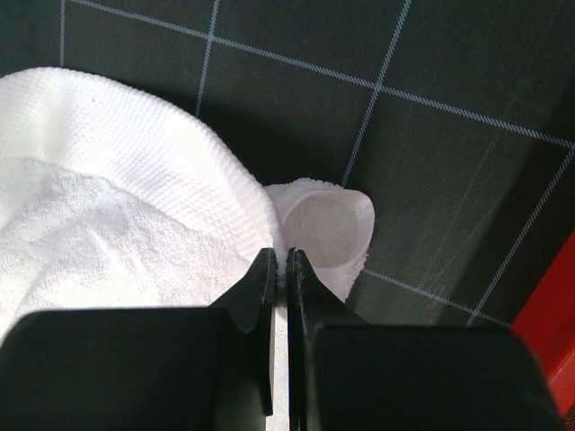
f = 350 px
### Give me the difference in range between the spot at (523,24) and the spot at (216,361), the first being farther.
Roughly 12.5 cm.

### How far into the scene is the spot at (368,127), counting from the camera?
20.2 cm or so.

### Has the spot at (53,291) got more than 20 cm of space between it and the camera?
yes

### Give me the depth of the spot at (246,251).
The camera is 20.5 cm from the spot at (246,251).

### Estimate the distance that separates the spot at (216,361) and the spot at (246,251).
It comes to 16.2 cm.

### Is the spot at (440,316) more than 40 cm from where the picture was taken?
no

